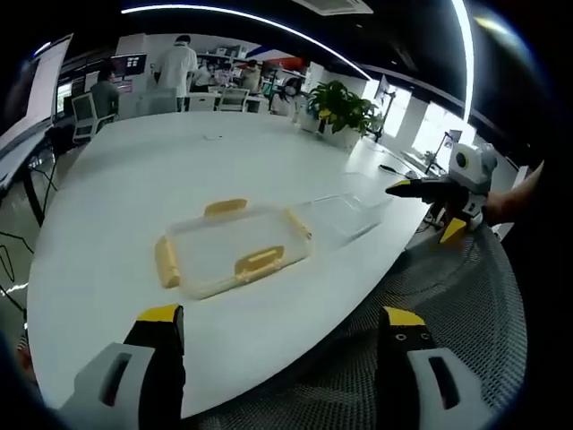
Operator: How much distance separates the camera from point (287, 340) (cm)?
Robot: It's 15.7 cm away.
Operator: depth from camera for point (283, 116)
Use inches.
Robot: About 49.6 in.
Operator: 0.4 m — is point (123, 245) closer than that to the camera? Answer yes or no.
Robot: Yes.
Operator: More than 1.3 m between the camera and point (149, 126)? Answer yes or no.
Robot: No.
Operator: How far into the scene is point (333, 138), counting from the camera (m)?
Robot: Around 0.850 m.
